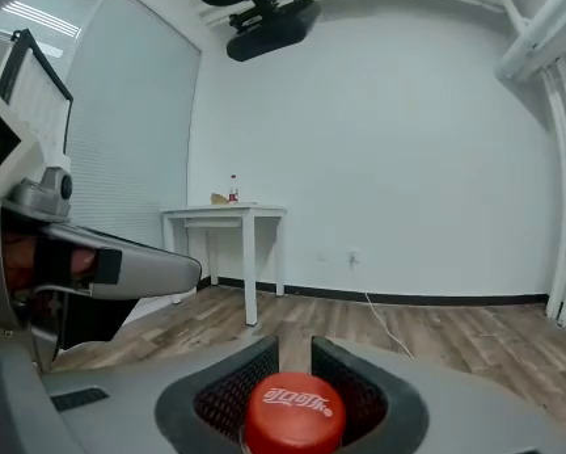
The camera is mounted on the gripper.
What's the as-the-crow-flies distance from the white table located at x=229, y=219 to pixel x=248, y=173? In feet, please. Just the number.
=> 2.2
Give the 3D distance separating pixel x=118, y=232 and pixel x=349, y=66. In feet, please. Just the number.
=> 7.0
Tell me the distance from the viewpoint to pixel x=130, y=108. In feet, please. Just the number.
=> 3.5
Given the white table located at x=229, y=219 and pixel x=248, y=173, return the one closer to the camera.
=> white table located at x=229, y=219
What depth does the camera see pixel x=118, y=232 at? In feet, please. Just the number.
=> 3.6
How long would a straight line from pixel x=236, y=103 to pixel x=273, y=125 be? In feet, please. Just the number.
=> 1.6
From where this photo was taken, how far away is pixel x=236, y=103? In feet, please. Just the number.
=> 5.7
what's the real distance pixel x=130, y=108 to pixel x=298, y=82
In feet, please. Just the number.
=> 4.3
